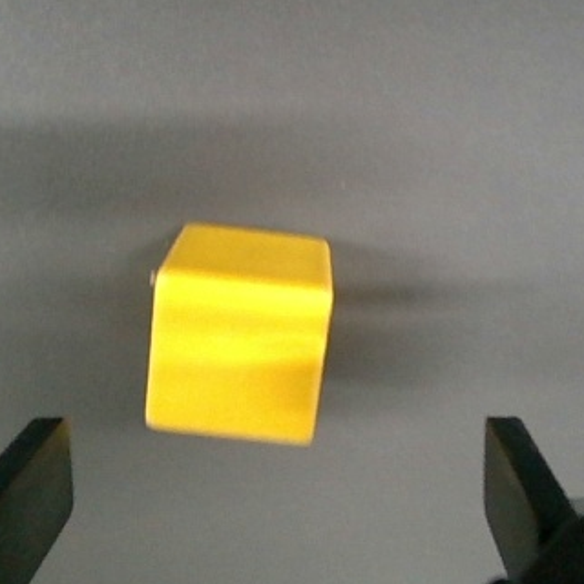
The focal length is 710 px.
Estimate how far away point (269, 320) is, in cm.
19.7
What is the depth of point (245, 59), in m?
0.23
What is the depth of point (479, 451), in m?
0.26
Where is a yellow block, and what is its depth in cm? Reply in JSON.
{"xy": [241, 294], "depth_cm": 19.5}
